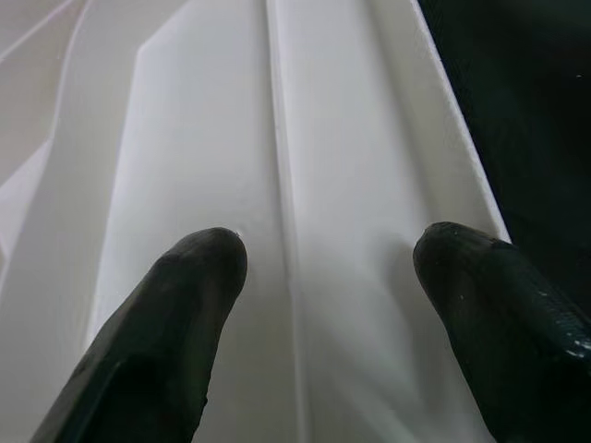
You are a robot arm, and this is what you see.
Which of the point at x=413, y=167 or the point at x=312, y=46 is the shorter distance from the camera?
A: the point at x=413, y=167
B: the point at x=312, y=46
A
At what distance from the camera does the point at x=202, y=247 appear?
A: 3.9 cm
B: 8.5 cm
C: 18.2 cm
B
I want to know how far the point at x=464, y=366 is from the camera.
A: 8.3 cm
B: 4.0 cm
A
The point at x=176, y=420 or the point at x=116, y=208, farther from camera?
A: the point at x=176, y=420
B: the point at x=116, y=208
B
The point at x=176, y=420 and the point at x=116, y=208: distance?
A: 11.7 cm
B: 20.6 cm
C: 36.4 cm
A
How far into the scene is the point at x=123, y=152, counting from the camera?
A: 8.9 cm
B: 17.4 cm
B
